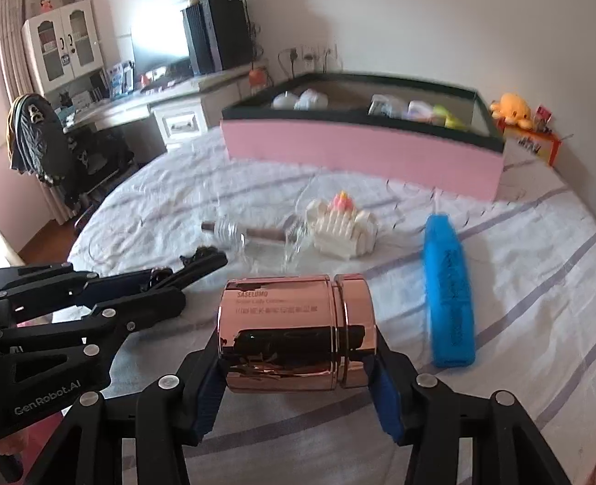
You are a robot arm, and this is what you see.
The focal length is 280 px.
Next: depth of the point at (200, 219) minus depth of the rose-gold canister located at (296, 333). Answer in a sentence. The point at (200, 219) sits deeper in the scene than the rose-gold canister located at (296, 333), by 5 inches.
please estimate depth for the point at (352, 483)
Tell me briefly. The depth of the point at (352, 483) is 3 inches.
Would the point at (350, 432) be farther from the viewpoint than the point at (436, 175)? no
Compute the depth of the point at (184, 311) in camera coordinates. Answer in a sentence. Looking through the camera, the point at (184, 311) is about 6 inches away.
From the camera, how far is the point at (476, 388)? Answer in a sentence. The estimated depth of the point at (476, 388) from the camera is 4 inches.
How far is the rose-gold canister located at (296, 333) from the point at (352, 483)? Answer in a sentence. From the rose-gold canister located at (296, 333) to the point at (352, 483) it is 3 inches.
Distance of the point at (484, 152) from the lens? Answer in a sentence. The distance from the camera to the point at (484, 152) is 7 inches.
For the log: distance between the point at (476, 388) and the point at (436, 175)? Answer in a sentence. The distance of the point at (476, 388) from the point at (436, 175) is about 7 inches.
